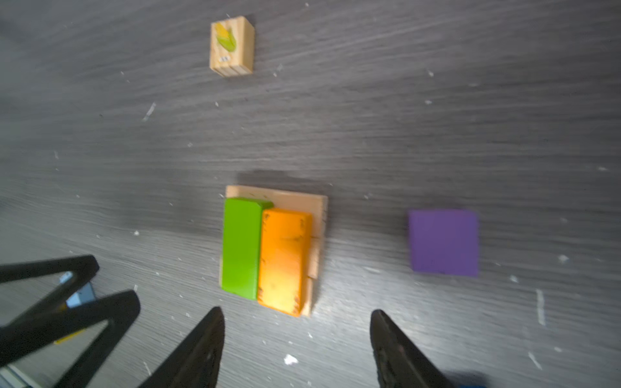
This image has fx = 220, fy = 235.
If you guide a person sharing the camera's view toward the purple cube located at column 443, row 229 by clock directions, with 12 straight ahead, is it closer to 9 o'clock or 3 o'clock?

3 o'clock

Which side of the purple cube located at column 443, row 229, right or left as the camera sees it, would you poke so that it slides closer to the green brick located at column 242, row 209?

right

